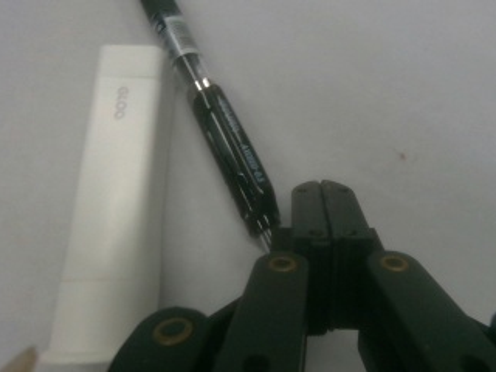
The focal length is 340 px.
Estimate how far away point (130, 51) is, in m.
0.101
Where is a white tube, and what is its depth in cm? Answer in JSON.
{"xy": [110, 278], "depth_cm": 8.2}
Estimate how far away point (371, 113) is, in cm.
12.5
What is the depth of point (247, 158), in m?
0.111
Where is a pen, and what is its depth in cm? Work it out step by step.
Location: (231, 148)
Endpoints: (200, 126), (233, 111)
Span in the image = √((233 − 200)² + (126 − 111)²) = 36 px
Real span ≈ 1.2 cm
Depth = focal length × real span / span in the image = 340 × 1.2 / 36 = 11.3 cm
